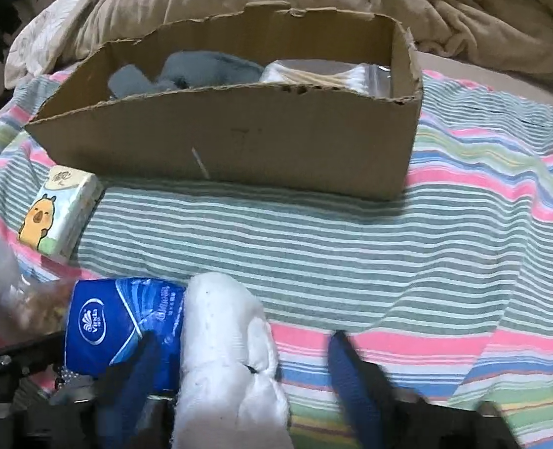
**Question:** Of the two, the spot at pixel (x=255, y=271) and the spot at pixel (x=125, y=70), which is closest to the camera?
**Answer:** spot at pixel (x=255, y=271)

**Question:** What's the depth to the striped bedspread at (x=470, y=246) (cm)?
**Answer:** 13.3

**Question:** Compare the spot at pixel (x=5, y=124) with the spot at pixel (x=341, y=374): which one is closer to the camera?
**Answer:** spot at pixel (x=341, y=374)

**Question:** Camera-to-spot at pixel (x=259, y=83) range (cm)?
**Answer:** 11.5

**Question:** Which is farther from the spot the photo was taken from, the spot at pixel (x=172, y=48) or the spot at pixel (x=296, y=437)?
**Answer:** spot at pixel (x=172, y=48)

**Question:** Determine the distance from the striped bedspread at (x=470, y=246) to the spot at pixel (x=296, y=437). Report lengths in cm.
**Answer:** 12.3

